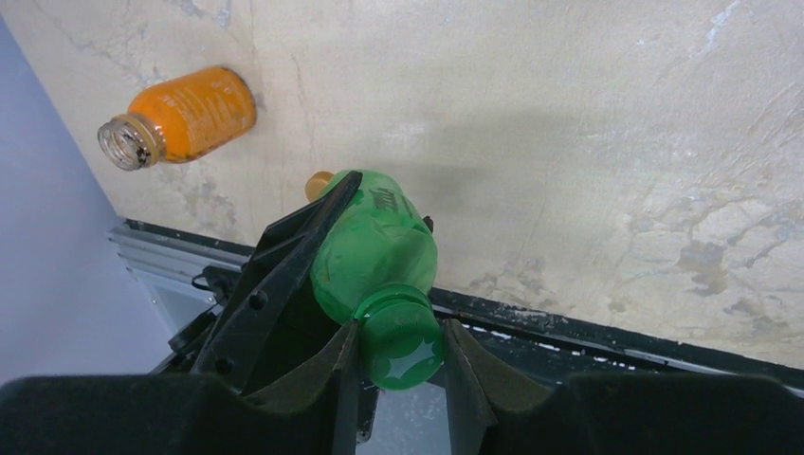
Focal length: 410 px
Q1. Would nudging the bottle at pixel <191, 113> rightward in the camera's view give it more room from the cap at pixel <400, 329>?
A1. no

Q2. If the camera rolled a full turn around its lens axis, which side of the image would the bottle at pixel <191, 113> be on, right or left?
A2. left

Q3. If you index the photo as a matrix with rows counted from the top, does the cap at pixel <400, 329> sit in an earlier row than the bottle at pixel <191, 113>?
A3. no

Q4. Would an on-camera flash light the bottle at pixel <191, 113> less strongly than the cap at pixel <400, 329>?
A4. yes

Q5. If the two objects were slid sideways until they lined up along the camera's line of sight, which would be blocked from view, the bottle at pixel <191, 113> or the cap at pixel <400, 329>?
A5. the bottle

